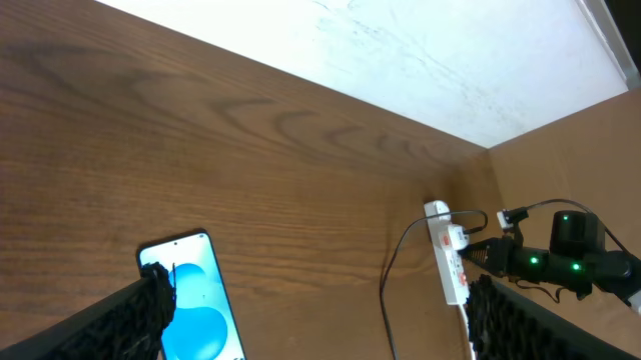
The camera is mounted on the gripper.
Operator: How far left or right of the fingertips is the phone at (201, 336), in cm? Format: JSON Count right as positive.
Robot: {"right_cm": -12.3}
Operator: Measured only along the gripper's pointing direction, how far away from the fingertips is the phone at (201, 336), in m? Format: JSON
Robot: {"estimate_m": 0.154}
